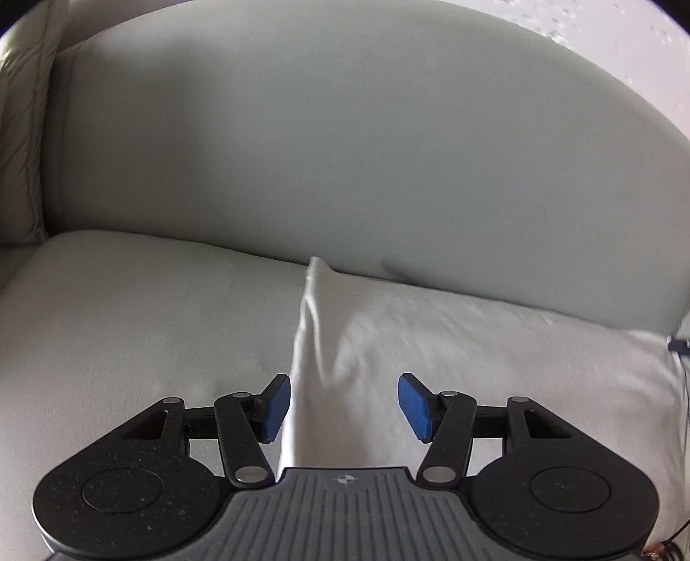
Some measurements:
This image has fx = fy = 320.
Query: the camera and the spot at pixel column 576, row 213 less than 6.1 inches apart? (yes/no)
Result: no
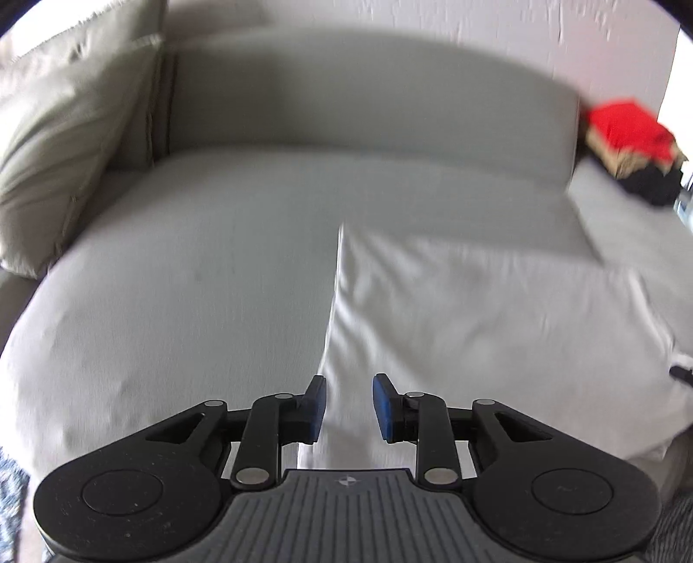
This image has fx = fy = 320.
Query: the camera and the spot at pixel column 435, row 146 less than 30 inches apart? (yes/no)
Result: yes
